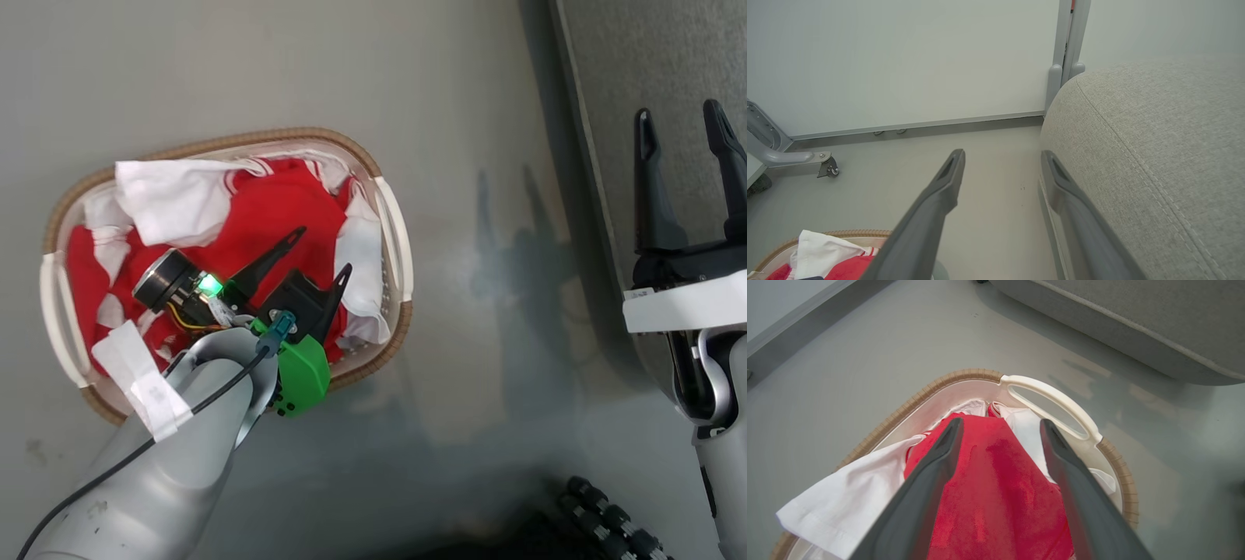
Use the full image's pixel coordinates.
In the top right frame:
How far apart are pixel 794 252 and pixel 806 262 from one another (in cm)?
6.0

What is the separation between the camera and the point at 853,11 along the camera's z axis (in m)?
0.447

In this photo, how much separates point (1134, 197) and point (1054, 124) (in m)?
0.180

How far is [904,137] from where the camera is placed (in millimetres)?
764

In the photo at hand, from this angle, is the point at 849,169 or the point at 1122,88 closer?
the point at 1122,88

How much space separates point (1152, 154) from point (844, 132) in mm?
885

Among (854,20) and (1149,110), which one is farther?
(854,20)

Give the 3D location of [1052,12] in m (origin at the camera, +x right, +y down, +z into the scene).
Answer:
(0.139, -0.357, 0.476)

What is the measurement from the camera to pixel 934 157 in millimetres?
670

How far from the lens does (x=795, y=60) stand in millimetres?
511

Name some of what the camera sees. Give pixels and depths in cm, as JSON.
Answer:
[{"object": "small caster", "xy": [826, 165], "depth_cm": 61.4}, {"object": "pale wall panel", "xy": [902, 58], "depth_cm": 53.2}]

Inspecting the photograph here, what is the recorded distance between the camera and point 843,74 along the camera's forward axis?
551 mm

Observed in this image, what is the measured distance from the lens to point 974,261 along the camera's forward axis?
0.428 metres

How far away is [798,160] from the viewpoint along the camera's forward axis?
595 mm

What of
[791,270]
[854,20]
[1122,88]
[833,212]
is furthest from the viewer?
[833,212]

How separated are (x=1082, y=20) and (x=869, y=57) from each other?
0.590 m

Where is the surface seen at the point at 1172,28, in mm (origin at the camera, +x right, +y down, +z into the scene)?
(488, -350, 505)

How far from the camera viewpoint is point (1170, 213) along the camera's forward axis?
14.2cm
